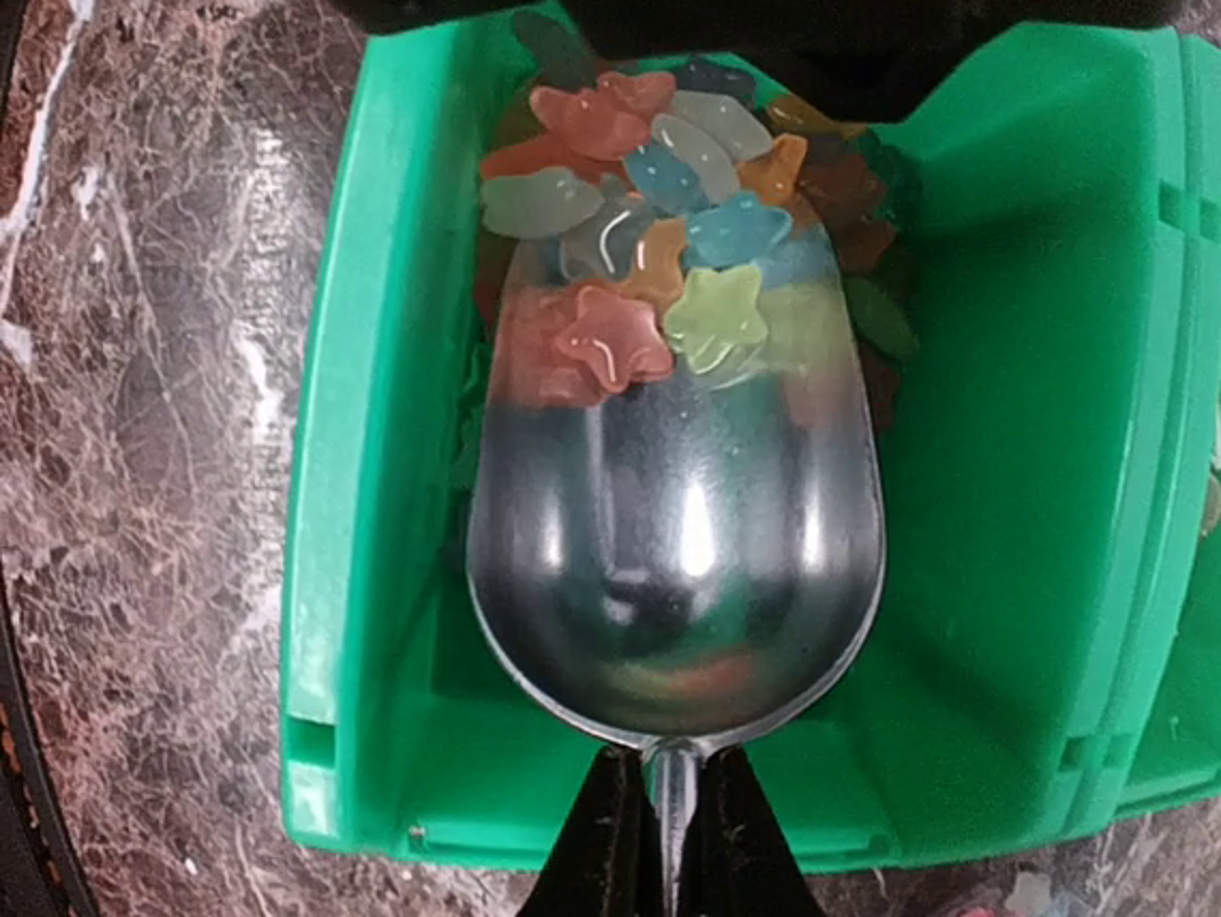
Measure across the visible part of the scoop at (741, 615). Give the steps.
Physical size ≈ 5.1 cm
Edges: (504, 665), (882, 586)
Size in pixels = sqrt((882 - 504)^2 + (665 - 586)^2) = 386 px
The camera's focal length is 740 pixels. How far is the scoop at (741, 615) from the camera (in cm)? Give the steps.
Depth = focal length * physical size / size in pixels = 740 * 5.1 / 386 = 9.8 cm
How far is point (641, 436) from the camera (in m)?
0.10
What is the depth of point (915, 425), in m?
0.15
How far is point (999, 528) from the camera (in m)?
0.12
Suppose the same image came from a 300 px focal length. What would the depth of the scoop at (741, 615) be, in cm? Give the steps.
Depth = focal length * physical size / size in pixels = 300 * 5.1 / 386 = 4.0 cm
